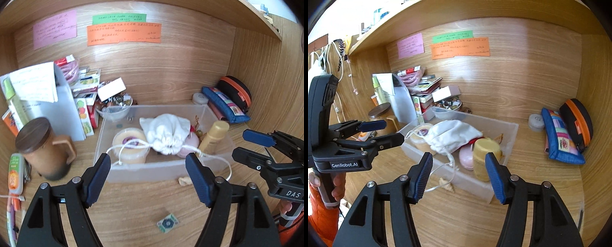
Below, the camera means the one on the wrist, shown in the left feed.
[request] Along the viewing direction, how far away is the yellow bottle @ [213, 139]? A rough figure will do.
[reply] Approximately 21 cm
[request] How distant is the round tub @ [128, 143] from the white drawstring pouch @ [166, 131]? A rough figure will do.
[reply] Approximately 7 cm
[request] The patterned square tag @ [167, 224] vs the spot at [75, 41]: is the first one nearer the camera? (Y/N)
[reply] Y
